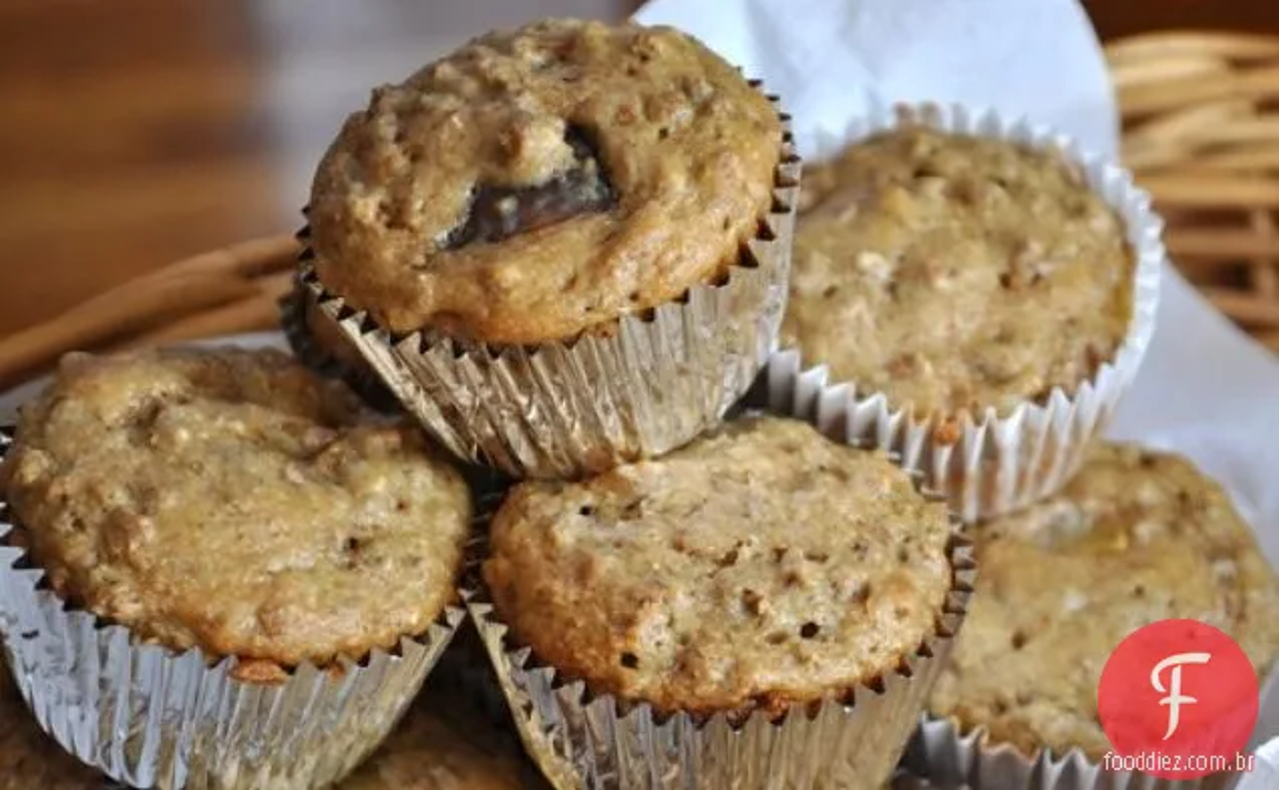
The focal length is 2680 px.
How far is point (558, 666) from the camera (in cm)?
37.5
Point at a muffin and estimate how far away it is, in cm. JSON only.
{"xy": [560, 242], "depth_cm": 38.0}
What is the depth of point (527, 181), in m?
0.39
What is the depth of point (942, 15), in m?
0.54
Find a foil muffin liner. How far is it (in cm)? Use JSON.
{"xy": [594, 368], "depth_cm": 38.2}
